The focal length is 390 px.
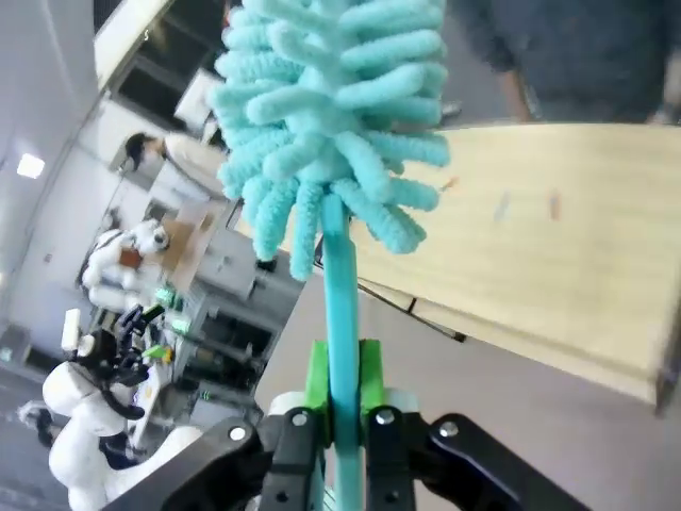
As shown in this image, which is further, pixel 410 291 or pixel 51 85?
pixel 51 85

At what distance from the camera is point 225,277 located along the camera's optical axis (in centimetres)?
233.4

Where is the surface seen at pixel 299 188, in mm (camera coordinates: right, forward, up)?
(-12, 111, 22)

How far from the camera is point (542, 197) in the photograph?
0.29 metres

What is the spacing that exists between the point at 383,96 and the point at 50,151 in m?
4.87

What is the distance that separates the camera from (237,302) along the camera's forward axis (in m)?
2.42

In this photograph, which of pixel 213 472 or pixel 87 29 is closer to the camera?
pixel 213 472

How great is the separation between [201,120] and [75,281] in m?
2.88

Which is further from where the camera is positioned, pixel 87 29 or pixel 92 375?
pixel 87 29

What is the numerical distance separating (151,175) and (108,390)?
5.01 meters

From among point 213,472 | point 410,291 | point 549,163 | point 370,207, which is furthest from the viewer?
point 410,291

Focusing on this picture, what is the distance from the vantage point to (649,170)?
0.22 meters

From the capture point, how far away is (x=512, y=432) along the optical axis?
0.53m

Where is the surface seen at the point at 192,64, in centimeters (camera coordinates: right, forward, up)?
(-204.4, 453.7, 275.0)

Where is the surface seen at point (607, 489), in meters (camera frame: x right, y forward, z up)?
(0.375, 0.379, -0.316)

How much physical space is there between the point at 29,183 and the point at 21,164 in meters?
0.60

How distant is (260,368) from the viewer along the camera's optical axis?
98.02 inches

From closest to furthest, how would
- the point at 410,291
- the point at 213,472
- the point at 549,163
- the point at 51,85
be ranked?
1. the point at 213,472
2. the point at 549,163
3. the point at 410,291
4. the point at 51,85

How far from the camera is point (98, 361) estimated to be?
0.54 meters

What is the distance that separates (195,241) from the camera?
2.19 meters

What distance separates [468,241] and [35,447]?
183.52 inches

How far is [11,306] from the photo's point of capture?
3969mm

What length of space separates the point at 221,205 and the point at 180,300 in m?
0.70
